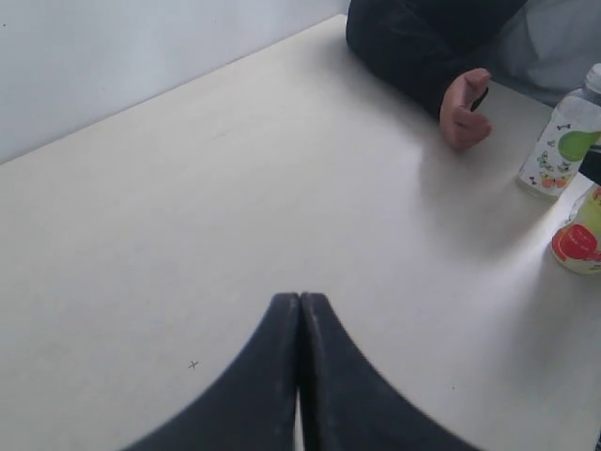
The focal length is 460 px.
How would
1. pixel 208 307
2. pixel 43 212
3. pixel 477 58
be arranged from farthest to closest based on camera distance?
pixel 477 58, pixel 43 212, pixel 208 307

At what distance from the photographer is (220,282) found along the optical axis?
1.651 feet

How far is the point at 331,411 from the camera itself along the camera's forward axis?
0.07m

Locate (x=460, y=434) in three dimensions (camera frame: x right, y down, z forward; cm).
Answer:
(14.4, 20.5, 41.6)

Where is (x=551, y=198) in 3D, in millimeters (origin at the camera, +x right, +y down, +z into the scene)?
(345, -8, 637)

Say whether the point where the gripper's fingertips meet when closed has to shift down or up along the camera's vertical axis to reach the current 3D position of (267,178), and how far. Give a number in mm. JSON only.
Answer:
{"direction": "up", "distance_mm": 68}

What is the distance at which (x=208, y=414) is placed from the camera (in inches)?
2.61

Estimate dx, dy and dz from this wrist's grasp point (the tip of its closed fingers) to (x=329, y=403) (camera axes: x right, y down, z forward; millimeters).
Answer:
(3, -2, -49)

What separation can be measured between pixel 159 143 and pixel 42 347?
0.31 metres

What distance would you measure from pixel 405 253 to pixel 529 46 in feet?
1.60

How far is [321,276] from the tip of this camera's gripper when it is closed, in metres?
0.40

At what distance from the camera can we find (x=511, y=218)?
61.1cm

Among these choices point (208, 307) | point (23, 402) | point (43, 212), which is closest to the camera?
point (23, 402)

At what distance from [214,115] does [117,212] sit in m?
0.23

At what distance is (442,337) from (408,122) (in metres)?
0.37

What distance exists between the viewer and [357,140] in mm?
698

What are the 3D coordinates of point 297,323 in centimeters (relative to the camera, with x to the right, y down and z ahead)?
(0.0, 2.5, 9.8)

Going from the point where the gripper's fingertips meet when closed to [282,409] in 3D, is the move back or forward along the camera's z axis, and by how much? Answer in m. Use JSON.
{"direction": "back", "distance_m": 0.051}

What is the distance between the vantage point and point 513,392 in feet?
1.47

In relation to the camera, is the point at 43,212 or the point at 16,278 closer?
the point at 16,278

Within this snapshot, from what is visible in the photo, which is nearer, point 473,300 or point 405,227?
point 473,300

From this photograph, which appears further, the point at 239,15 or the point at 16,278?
the point at 239,15

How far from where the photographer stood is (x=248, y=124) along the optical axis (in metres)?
0.70

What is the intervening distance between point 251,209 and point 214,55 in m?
0.33

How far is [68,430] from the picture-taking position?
15.36 inches

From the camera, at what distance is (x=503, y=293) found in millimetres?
526

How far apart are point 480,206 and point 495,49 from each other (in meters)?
0.38
